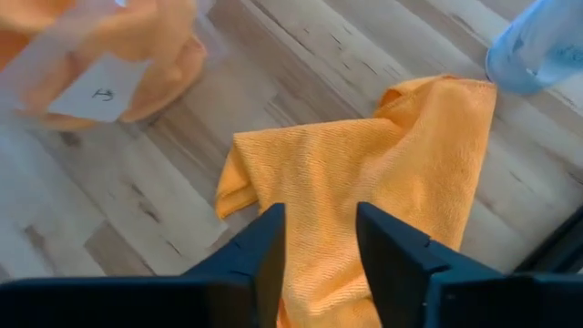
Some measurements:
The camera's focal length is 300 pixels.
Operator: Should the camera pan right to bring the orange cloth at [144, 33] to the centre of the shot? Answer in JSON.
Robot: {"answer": "no"}
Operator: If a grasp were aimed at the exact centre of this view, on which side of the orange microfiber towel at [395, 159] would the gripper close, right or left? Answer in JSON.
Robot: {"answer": "left"}
